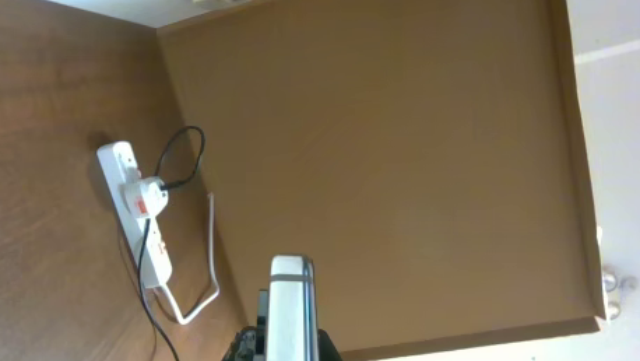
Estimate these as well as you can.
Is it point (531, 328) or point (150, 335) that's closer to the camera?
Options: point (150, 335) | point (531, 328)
point (150, 335)
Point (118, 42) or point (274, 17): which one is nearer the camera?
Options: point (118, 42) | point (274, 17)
point (118, 42)
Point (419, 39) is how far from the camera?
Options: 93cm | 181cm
93cm
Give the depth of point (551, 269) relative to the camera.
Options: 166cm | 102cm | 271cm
102cm
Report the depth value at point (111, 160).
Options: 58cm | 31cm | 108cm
58cm
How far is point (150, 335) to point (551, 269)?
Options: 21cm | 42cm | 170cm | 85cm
85cm
